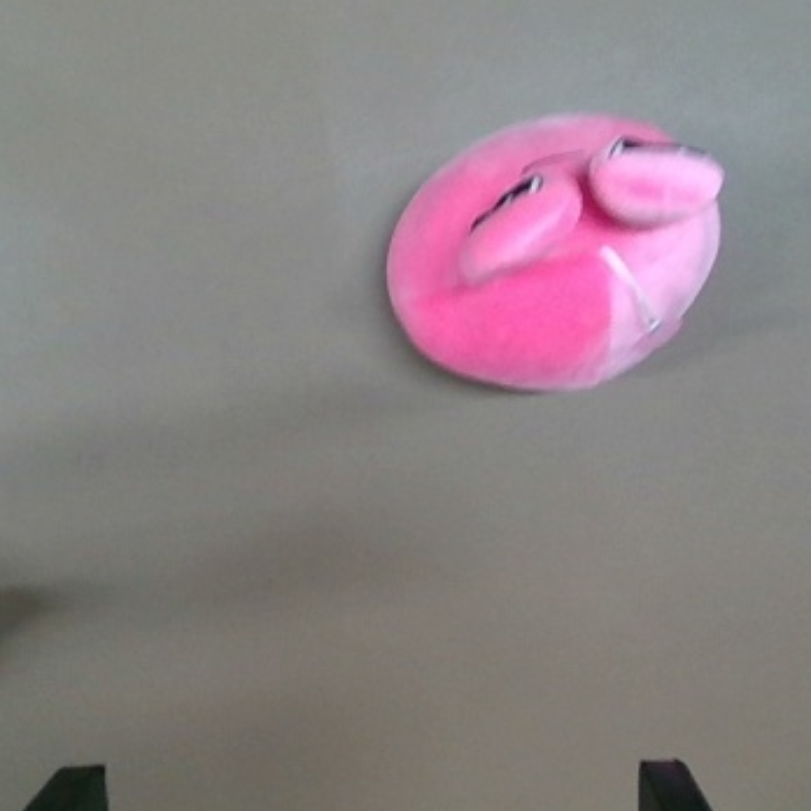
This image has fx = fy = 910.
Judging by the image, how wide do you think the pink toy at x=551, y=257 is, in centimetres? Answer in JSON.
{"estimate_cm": 18.5}
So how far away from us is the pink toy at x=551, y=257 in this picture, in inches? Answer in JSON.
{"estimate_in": 17.7}
